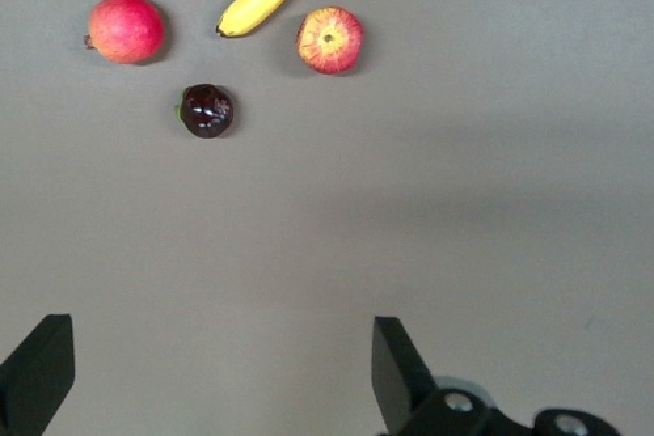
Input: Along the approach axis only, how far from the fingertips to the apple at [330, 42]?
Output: 36.3 centimetres
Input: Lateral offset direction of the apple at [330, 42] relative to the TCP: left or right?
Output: right
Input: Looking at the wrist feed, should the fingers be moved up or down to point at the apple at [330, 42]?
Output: up
